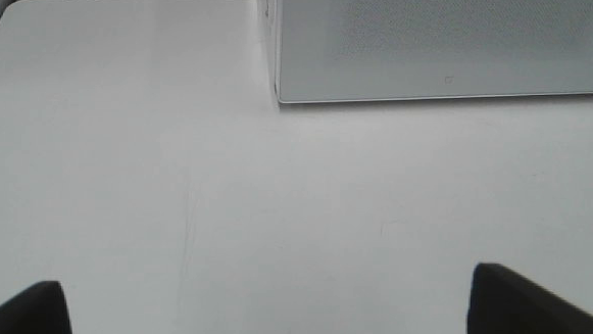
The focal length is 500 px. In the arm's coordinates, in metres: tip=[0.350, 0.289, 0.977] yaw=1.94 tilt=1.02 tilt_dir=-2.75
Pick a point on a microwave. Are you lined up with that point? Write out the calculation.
Microwave: at (437, 30)
Where the gripper would land if lowered straight down: below the picture
Error right in the picture ~ 0.154 m
Error up in the picture ~ 0.362 m
Picture right, in the arm's axes = (cos(yaw), sin(yaw)) = (cos(1.94), sin(1.94)) = (-0.361, 0.933)
Picture up, in the arm's axes = (-sin(yaw), cos(yaw)) = (-0.933, -0.361)
Move = error right * picture right + error up * picture up = 0.154 * (-0.361, 0.933) + 0.362 * (-0.933, -0.361) = (-0.393, 0.013) m
New position = tip + move = (0.350, 0.289) + (-0.393, 0.013) = (-0.043, 0.302) m
Distance to move = sqrt((-0.393)**2 + 0.013**2) = 0.393 m
Lined up (within 0.02 m)? 0.393 >= 0.02, so no
